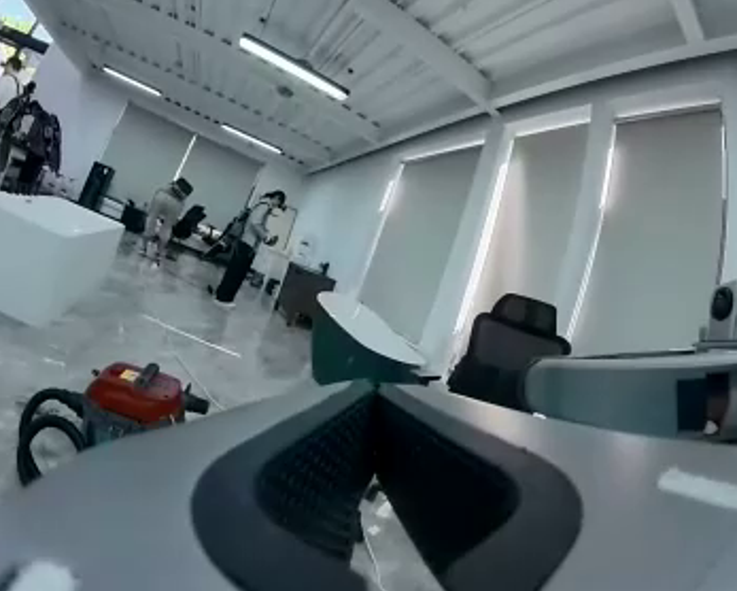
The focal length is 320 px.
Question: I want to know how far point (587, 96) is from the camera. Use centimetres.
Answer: 179.0 cm

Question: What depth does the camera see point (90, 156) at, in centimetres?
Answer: 411.6 cm

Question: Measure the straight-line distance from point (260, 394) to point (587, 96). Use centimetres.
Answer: 315.3 cm

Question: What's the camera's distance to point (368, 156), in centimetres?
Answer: 467.6 cm

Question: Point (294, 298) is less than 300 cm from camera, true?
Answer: no

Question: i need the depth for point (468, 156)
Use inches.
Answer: 116.8 in

